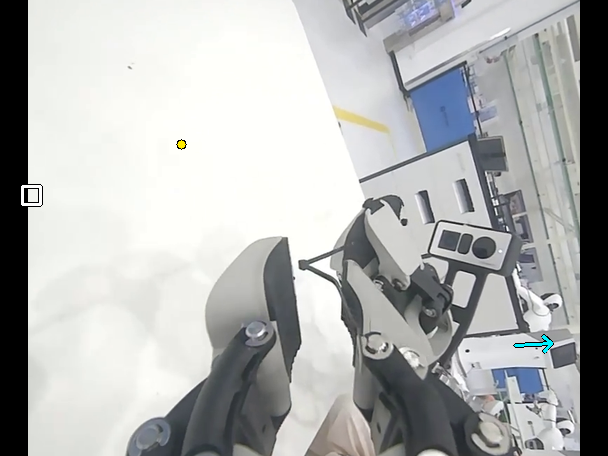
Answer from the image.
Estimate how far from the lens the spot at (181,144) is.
28.4 cm
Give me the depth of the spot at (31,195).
17.9 cm
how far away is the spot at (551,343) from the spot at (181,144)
256.4 cm
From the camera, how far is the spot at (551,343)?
196.4 cm
